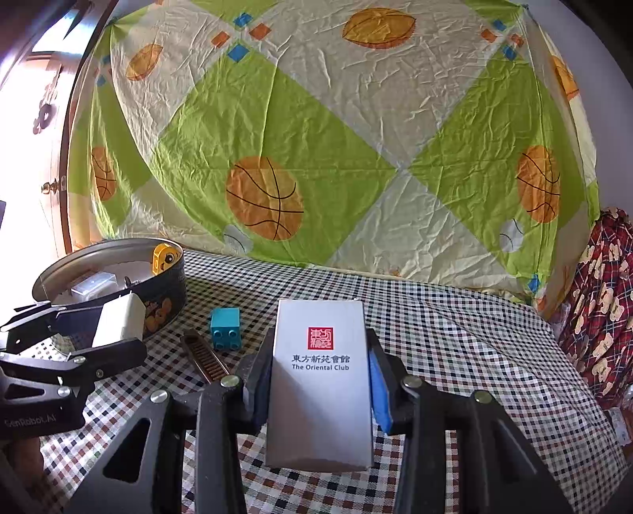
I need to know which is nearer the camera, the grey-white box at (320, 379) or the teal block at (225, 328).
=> The grey-white box
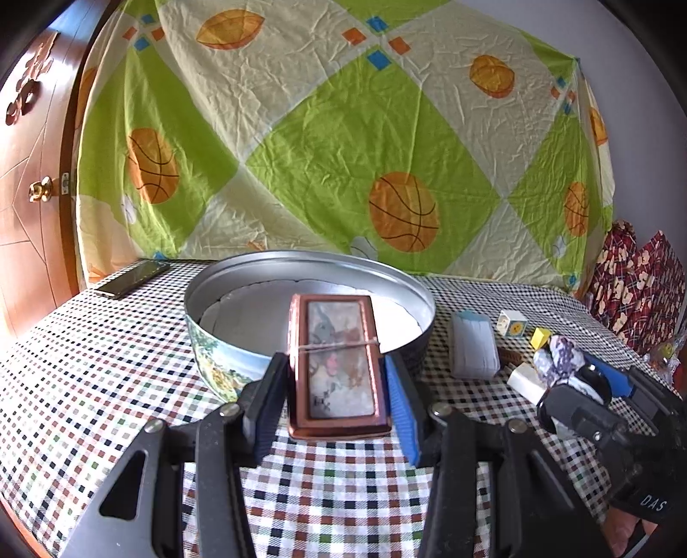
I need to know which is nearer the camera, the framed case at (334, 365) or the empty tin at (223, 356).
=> The framed case
